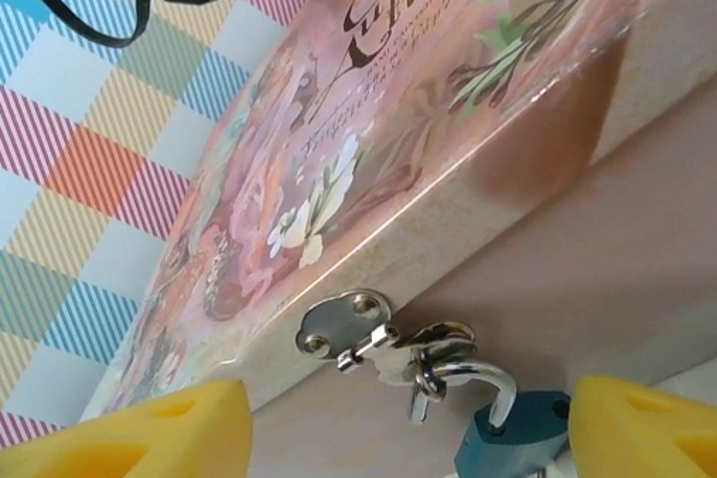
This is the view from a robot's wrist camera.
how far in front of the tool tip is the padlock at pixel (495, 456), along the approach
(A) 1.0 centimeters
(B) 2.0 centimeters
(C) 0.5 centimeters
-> (B) 2.0 centimeters
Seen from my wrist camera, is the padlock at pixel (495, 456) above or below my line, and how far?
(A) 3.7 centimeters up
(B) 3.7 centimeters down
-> (B) 3.7 centimeters down
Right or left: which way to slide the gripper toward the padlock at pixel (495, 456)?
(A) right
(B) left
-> (A) right
